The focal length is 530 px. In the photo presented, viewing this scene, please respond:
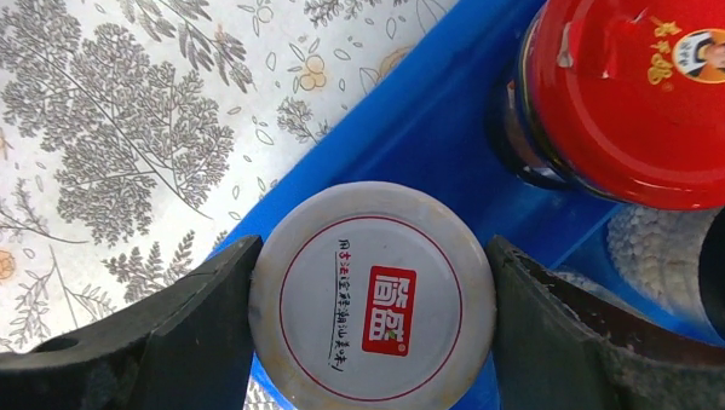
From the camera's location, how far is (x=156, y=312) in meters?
0.091

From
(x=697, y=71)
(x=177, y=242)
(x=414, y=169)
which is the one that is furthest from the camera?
(x=177, y=242)

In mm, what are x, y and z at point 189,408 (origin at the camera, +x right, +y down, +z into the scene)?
(-30, 35, 92)

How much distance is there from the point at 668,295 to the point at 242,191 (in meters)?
0.196

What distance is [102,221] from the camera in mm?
284

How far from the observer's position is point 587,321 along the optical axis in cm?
8.4

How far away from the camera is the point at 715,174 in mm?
110

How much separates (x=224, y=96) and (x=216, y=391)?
7.56 inches

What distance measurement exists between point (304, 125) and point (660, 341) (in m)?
0.214

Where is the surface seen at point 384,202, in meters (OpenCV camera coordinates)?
(0.005, -0.001, 0.128)

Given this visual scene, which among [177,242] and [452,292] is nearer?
[452,292]

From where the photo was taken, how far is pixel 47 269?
0.290 metres

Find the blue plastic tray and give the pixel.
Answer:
(438, 114)

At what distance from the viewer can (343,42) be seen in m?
0.259

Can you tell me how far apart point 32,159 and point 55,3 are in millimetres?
85

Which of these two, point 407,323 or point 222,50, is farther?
point 222,50

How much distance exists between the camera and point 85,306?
289 mm

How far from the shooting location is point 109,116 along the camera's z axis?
0.913ft

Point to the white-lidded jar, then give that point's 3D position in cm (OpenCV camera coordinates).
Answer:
(374, 289), at (0.3, 2.0, 12.7)
